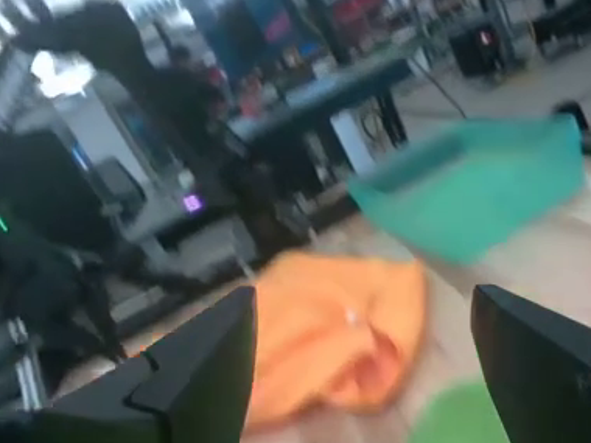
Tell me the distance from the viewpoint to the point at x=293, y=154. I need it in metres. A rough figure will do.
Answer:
about 1.15 metres
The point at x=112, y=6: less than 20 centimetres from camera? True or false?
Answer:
false
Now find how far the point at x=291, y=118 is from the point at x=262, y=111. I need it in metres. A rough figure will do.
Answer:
about 0.17 metres
